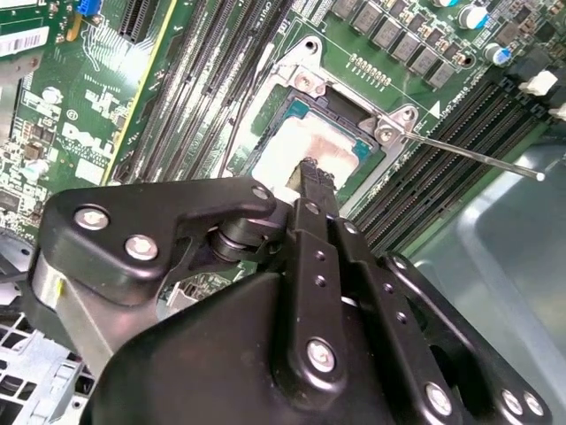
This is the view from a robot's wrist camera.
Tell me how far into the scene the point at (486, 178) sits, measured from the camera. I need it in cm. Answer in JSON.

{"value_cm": 18.4}

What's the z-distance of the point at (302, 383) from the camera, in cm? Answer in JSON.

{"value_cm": 5.7}

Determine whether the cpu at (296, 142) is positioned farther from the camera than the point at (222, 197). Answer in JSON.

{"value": true}

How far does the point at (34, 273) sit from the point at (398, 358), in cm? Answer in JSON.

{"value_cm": 7.8}

